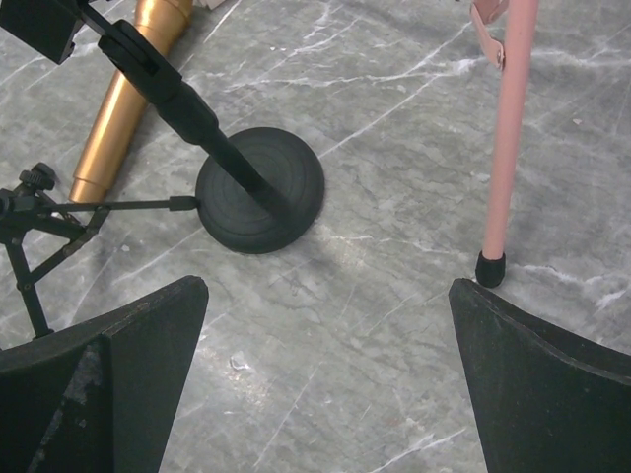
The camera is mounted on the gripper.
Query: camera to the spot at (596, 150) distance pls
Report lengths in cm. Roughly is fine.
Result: Around 31 cm.
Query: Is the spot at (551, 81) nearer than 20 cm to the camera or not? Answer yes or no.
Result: No.
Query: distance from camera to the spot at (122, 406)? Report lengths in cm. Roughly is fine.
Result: Around 10 cm.
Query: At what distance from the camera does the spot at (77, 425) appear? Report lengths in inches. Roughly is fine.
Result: Around 3 in.
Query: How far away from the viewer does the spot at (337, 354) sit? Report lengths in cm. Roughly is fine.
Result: Around 32 cm.
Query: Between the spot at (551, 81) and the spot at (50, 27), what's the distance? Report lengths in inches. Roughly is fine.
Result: Around 13 in.
